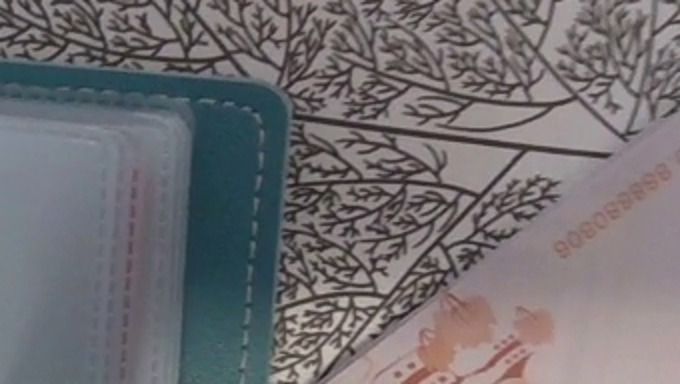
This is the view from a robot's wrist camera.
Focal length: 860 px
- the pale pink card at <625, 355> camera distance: 12.7 cm
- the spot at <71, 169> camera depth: 10.1 cm
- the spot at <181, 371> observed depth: 11.6 cm
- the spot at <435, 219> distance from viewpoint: 12.1 cm
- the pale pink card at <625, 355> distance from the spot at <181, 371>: 6.4 cm
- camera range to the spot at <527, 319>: 12.4 cm
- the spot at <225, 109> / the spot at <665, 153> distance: 6.3 cm
